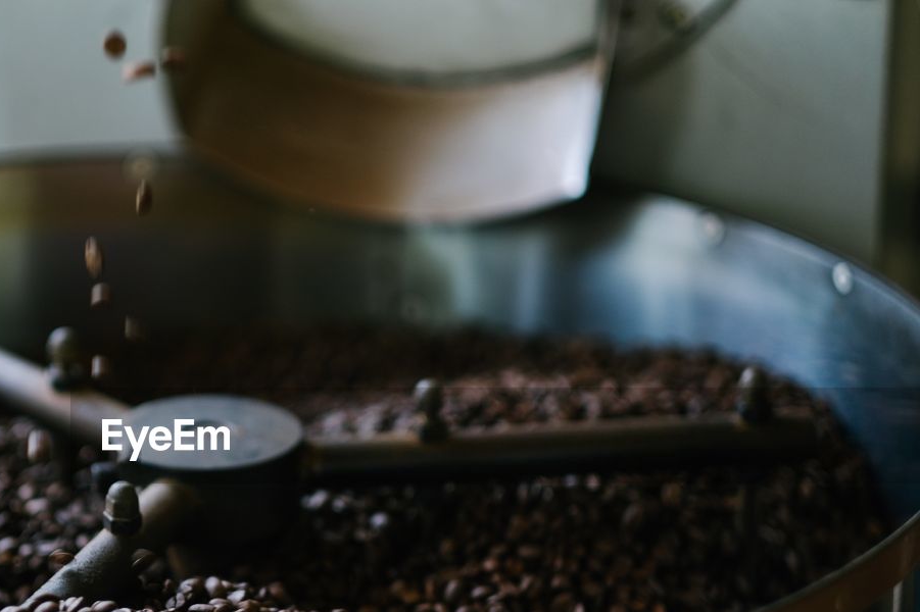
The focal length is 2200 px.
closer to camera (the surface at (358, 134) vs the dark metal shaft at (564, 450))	The dark metal shaft at (564, 450)
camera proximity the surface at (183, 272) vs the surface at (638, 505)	The surface at (638, 505)
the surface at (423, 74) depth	1.25 metres
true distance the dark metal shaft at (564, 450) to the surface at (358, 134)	0.35 metres
